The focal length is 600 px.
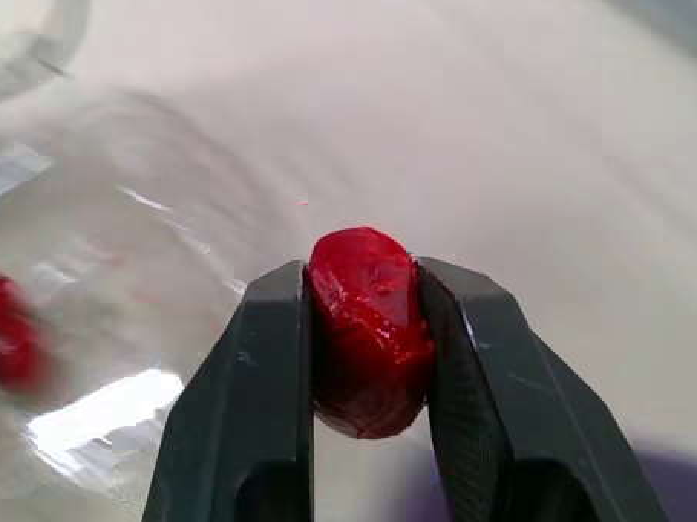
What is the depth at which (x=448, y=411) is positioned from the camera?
7.8 centimetres

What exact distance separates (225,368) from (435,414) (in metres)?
0.032

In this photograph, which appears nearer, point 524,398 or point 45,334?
point 524,398

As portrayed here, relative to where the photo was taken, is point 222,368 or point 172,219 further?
point 172,219

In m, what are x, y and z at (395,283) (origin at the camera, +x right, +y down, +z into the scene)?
(0.007, 0.003, 0.090)

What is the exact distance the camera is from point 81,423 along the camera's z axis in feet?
0.842

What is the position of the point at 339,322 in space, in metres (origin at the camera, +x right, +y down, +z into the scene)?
(-0.001, 0.008, 0.084)

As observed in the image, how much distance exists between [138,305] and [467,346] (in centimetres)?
24.7

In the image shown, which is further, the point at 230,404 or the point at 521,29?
the point at 521,29

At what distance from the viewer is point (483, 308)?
7.7cm

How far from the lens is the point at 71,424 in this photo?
0.256 metres

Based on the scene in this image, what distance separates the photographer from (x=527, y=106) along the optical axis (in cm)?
35.1

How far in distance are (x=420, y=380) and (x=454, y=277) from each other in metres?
0.015

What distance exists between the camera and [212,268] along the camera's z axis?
11.73 inches

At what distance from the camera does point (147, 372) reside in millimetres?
269

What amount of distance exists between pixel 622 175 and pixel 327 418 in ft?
0.913

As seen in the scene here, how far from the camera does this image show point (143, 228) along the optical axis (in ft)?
1.030

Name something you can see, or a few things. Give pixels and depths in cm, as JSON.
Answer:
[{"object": "cherry", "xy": [368, 349], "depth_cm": 8.1}]
